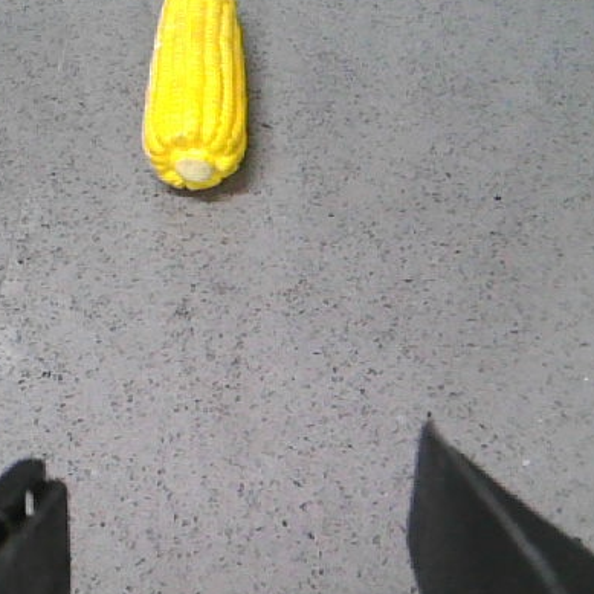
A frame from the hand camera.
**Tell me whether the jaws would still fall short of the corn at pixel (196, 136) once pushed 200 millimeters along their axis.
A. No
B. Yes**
B

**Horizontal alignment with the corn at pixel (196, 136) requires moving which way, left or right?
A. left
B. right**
A

